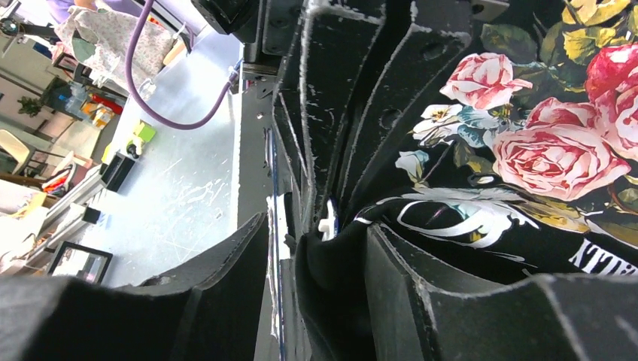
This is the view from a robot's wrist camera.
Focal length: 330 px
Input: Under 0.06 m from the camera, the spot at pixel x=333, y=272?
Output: no
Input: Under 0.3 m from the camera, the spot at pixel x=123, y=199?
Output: no
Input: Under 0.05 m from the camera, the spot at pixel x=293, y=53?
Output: no
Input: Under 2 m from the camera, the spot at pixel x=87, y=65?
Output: yes
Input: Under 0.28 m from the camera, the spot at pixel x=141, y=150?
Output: no
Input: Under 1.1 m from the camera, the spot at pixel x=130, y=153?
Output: yes
